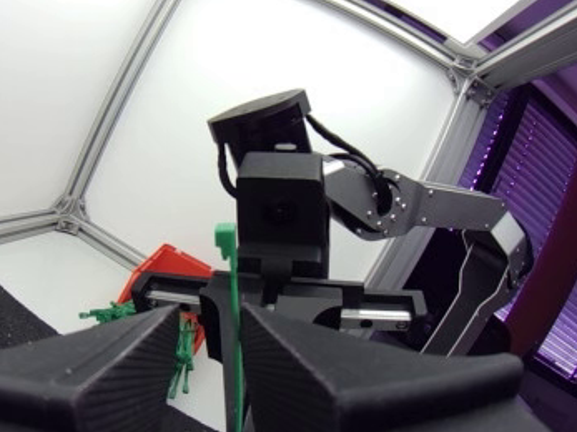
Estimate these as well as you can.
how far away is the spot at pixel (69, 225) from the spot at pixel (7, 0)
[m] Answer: 0.555
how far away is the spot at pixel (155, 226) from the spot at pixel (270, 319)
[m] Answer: 0.803
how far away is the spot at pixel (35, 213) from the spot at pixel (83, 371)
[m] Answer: 0.828
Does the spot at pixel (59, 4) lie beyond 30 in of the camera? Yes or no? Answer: No
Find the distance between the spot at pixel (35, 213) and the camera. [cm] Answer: 68.7
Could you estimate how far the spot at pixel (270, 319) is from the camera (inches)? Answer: 3.4
